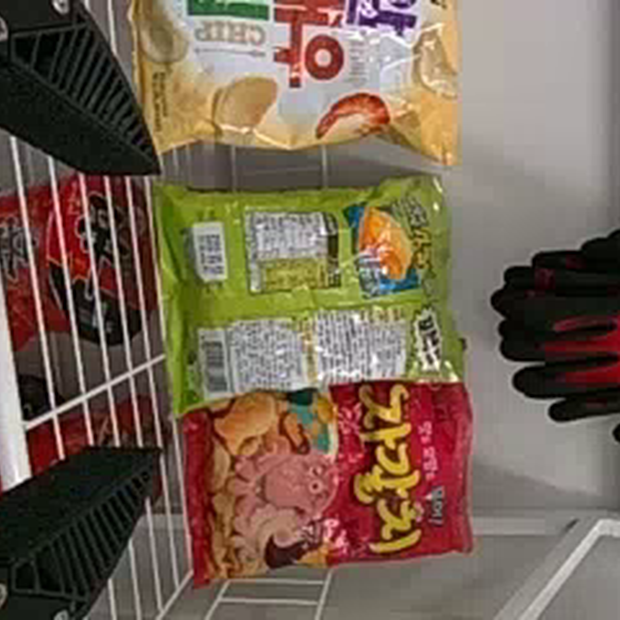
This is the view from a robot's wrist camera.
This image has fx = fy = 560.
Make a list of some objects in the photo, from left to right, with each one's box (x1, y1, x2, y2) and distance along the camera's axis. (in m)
- red snack bag: [44, 176, 158, 344]; 0.413 m
- yellow chip bag: [129, 0, 460, 165]; 0.351 m
- green snack bag: [155, 176, 462, 413]; 0.383 m
- red snack bag: [183, 382, 473, 586]; 0.425 m

